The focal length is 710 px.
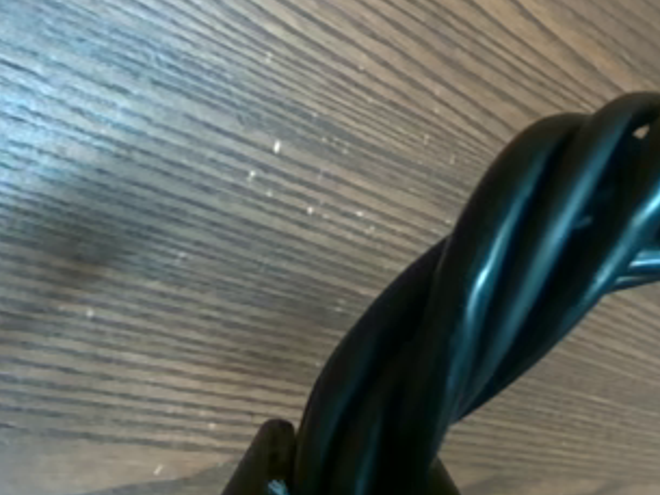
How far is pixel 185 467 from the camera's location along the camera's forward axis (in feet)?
0.573

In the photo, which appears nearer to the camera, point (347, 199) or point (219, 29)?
point (219, 29)

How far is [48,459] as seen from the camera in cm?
15.6

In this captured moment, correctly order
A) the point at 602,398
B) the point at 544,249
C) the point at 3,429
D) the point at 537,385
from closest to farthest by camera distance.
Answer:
the point at 544,249
the point at 3,429
the point at 537,385
the point at 602,398

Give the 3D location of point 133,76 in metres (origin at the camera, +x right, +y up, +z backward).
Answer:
(-0.045, 0.039, -0.160)

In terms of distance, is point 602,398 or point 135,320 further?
point 602,398

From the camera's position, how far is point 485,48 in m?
0.228

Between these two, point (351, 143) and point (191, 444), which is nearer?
point (191, 444)

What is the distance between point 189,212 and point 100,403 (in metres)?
0.048

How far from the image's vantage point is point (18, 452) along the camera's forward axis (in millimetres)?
152

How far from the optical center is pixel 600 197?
6.6 centimetres

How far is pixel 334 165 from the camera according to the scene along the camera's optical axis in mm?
195

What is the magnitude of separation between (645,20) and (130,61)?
22.2 cm

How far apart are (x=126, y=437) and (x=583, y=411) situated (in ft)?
0.594

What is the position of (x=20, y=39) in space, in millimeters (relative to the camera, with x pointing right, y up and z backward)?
(-64, 43, -146)

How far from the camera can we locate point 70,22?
0.151 metres

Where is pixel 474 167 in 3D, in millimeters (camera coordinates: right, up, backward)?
(48, 26, -228)

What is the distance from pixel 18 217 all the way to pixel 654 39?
260mm

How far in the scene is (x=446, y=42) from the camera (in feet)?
0.711

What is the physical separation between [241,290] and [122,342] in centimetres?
3.2

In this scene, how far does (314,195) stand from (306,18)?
1.87 inches

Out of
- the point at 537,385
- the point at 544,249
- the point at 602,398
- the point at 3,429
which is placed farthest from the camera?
the point at 602,398

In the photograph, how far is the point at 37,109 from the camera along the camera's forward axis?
0.488 feet
